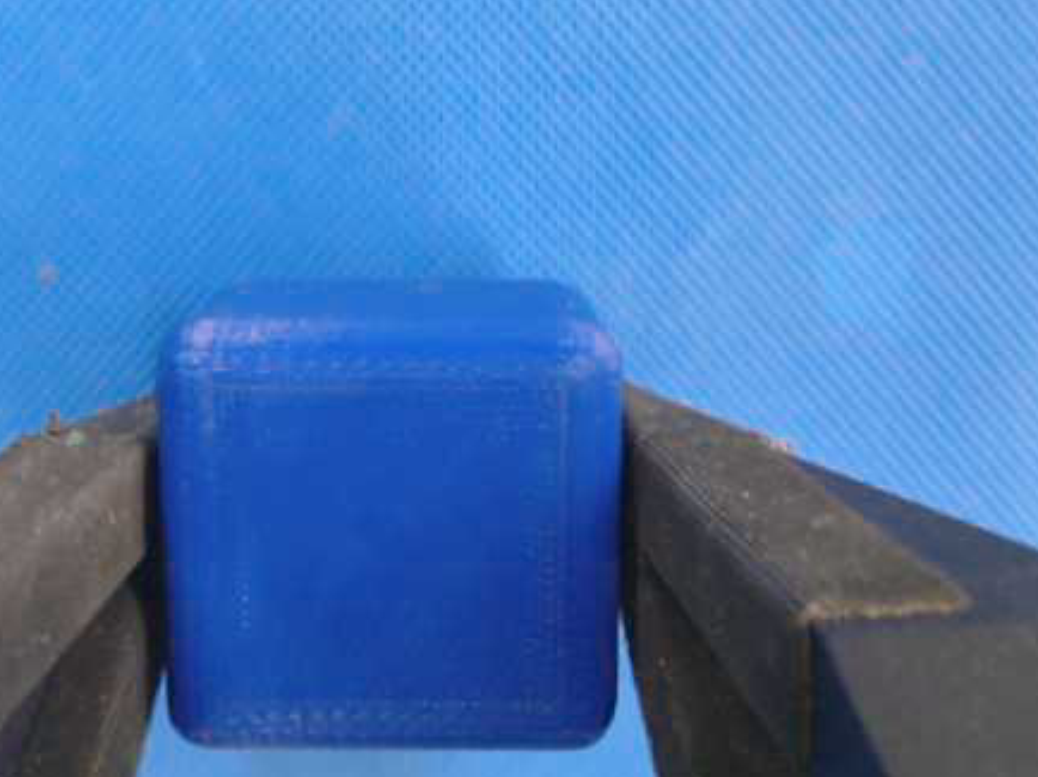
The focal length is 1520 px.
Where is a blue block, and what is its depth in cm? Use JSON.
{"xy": [388, 508], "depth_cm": 13.1}
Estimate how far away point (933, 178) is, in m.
0.166
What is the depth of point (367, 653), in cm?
13.3
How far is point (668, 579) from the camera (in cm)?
12.4
